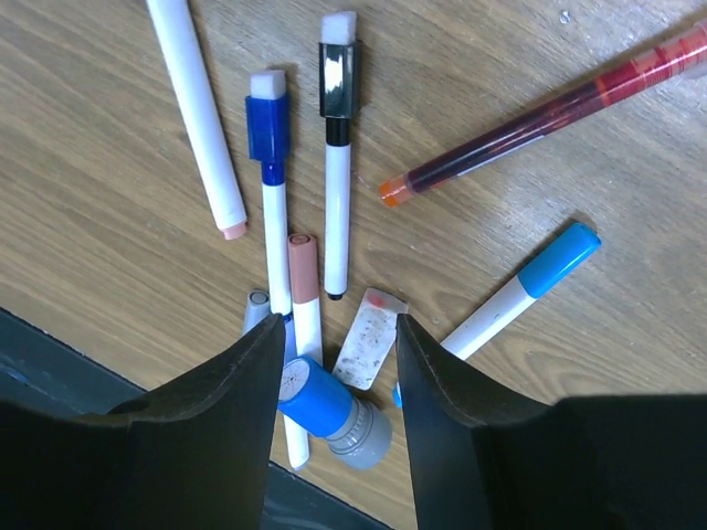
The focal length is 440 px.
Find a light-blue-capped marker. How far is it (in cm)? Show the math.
Location: (578, 242)
Edges: (510, 280), (531, 304)
Span in the image = √((531 − 510)² + (304 − 280)²) = 32 px
Physical span ≈ 1.2 cm
Distance from the camera = focal length × physical span / span in the image = 440 × 1.2 / 32 = 16.5 cm
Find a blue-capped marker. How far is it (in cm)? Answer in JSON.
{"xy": [268, 99], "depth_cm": 14.6}
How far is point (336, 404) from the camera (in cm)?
20.2
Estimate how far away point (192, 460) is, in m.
0.07
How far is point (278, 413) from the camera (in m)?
0.26
